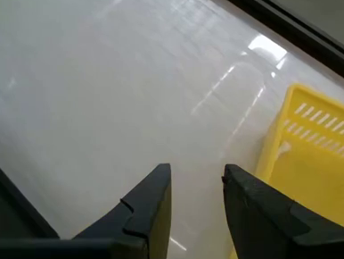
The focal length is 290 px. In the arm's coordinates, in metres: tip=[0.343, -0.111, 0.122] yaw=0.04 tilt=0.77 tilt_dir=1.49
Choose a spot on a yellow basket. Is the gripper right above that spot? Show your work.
Yellow basket: pixel (339, 169)
Spot straight below the gripper: (171, 218)
Gap right in the picture ≈ 0.155 m
Gap up in the picture ≈ 0.045 m
Picture right, in the arm's axes = (cos(yaw), sin(yaw)) = (cos(0.04), sin(0.04)) = (0.999, 0.040)
Picture up, in the arm's axes = (-sin(yaw), cos(yaw)) = (-0.040, 0.999)
Move = gap right * picture right + gap up * picture up = 0.155 * (0.999, 0.040) + 0.045 * (-0.040, 0.999) = (0.153, 0.051) m
Target = tip + move = (0.343, -0.111) + (0.153, 0.051) = (0.496, -0.060) m
Length of the move = sqrt(0.153^2 + 0.051^2) = 0.161 m
Lined up (within 0.02 m)? 0.161 >= 0.02, so no
